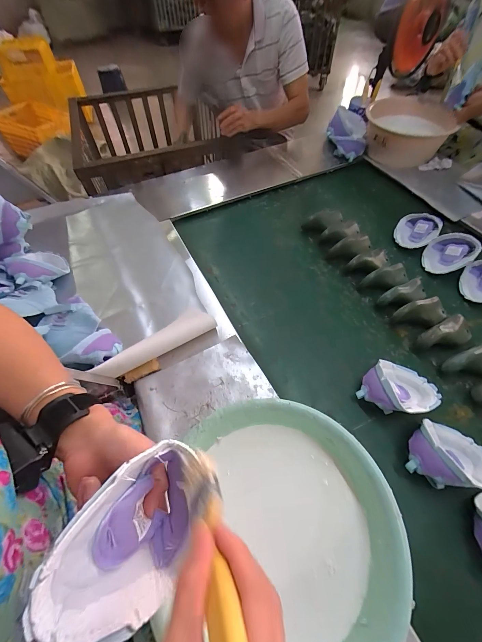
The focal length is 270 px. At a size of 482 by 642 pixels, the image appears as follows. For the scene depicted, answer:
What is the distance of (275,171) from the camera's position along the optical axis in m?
1.01

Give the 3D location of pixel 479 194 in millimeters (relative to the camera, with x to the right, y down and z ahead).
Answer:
(746, -395, 853)

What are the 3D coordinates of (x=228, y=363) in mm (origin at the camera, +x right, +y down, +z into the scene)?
(-26, 90, 580)

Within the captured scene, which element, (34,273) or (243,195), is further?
(243,195)

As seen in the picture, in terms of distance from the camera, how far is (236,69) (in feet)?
3.41

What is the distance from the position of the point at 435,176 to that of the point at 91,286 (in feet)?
3.88

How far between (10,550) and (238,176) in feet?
3.65

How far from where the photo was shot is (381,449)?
20.00 inches

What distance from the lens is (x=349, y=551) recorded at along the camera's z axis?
1.170 ft

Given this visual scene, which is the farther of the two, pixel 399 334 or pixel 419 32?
pixel 419 32

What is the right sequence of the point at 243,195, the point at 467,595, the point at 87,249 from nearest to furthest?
the point at 467,595, the point at 87,249, the point at 243,195

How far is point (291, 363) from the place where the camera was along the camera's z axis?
2.087ft

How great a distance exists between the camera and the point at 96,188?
37.30 inches

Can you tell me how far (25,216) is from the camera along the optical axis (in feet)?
2.25

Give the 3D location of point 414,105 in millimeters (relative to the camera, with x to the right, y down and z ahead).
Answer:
(629, -780, 989)

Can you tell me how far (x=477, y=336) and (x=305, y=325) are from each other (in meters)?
0.40

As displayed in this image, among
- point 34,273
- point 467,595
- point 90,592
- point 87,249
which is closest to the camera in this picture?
point 90,592

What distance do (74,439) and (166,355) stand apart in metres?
0.33

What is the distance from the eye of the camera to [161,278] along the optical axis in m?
0.69

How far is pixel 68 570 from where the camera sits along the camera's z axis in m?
0.19

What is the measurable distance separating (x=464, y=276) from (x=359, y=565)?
0.70 m

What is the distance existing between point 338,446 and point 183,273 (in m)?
0.52

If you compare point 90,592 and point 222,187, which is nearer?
point 90,592
